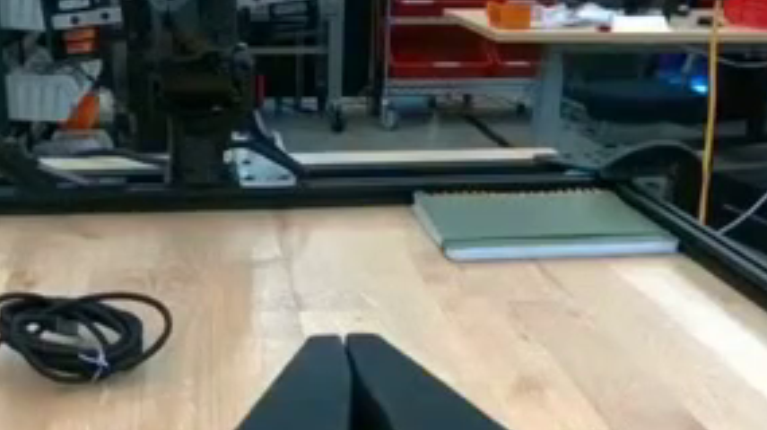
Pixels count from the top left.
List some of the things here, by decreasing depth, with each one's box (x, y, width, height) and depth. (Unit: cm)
- red storage bin: [390, 24, 105, 54]; 432.2 cm
- green notebook: [414, 191, 264, 70]; 67.8 cm

